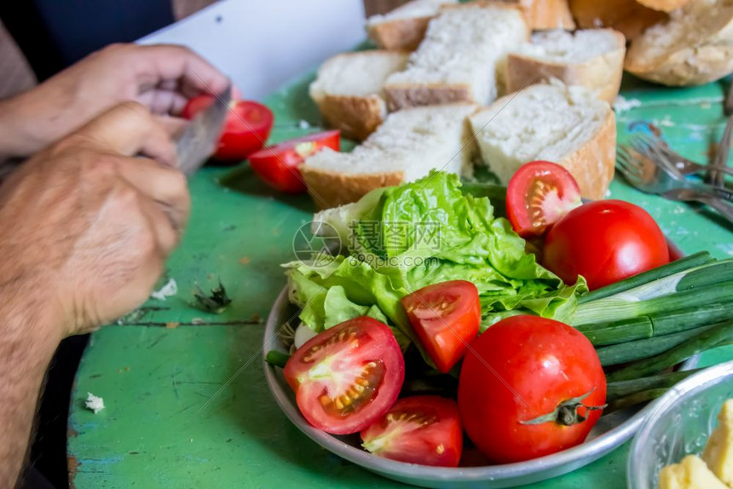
### From this photo, how wide is the whole red tomato @ (529, 389)?
A. 4 cm B. 3 cm C. 7 cm D. 11 cm
C. 7 cm

### The green onion @ (648, 277) and the knife @ (202, 134): which is further from the camera?
A. the green onion B. the knife
B. the knife

### The whole red tomato @ (529, 389) or the sliced bread @ (394, 155), which one's closer?
A. the whole red tomato B. the sliced bread
A. the whole red tomato

### Could a parallel gripper set to 1 cm close around the knife @ (202, 134)?
A. No B. Yes
A. No

